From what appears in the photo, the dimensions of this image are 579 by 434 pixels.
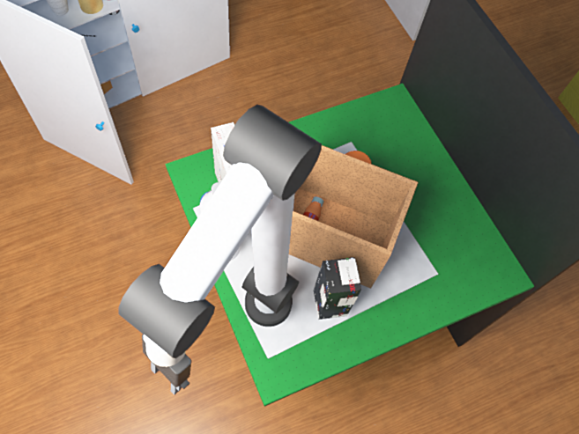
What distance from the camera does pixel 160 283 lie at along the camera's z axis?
777 millimetres

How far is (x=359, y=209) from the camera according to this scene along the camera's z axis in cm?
157.1

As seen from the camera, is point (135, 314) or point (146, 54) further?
point (146, 54)

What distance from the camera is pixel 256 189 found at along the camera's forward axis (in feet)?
2.461

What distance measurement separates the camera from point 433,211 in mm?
1606

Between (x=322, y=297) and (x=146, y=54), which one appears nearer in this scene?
(x=322, y=297)

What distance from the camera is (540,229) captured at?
1426 millimetres

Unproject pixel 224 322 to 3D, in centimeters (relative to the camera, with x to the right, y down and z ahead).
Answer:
(-22.7, 36.8, 205.8)

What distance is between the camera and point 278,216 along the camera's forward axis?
890 mm

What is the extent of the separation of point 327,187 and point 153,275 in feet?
2.693

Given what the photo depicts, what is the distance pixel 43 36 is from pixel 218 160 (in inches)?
25.85

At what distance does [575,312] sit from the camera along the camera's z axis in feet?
7.106

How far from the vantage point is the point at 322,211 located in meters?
1.576

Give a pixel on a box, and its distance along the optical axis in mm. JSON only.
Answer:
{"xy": [337, 288], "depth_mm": 1276}

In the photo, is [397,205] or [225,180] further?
[397,205]

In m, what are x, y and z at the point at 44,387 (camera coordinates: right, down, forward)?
(-0.804, 0.561, 1.921)

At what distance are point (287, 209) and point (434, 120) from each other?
942 mm

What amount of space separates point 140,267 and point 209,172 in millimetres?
676
